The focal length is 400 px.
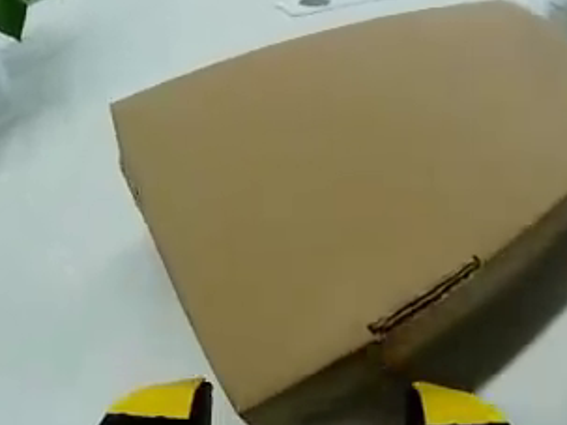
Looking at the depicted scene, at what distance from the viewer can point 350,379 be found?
111mm

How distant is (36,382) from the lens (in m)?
0.178

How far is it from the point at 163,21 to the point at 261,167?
1.448ft

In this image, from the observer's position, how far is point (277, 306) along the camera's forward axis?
0.102 meters

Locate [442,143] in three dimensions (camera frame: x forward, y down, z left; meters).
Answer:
(0.135, -0.025, -0.058)

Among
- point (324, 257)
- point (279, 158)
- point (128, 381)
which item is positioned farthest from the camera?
point (128, 381)

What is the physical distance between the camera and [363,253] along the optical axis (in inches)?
4.30

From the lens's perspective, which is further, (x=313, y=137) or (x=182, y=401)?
(x=313, y=137)

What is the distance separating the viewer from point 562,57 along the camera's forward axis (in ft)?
0.579

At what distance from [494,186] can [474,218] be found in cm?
1.8

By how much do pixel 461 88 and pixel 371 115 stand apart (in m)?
0.049

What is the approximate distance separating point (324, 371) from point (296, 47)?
153mm

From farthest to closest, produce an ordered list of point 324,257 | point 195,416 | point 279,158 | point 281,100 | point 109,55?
point 109,55 > point 281,100 > point 279,158 > point 324,257 > point 195,416

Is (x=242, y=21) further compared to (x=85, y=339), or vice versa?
(x=242, y=21)

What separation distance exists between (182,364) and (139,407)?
0.100 metres

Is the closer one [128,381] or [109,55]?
[128,381]

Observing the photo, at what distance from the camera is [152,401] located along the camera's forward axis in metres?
0.092

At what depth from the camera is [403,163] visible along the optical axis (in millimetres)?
130

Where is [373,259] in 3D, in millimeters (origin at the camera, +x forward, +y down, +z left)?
(108, 13, -25)

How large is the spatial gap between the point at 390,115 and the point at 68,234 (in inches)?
8.78

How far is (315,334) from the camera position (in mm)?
96

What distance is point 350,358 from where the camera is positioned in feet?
0.315

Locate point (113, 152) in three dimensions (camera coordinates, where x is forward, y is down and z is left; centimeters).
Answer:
(29.8, -4.8, 13.9)
